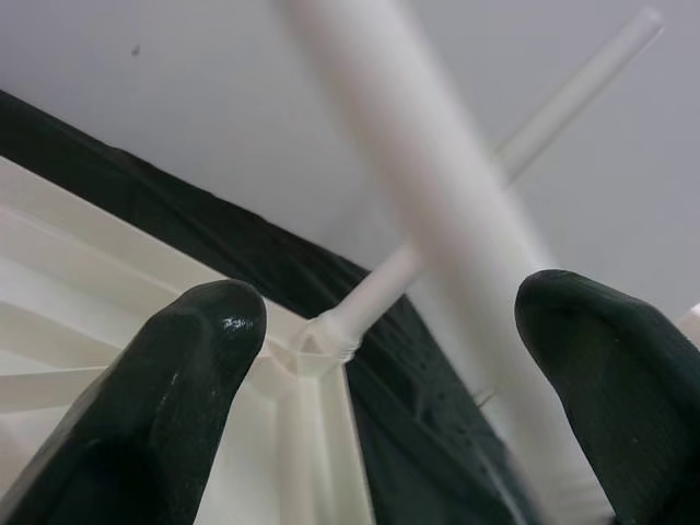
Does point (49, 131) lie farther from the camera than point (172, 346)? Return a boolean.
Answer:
true
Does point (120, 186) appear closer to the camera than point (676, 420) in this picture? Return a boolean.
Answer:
false
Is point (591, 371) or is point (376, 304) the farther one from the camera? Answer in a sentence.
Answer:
Of point (591, 371) and point (376, 304), the more distant from the viewpoint is point (376, 304).
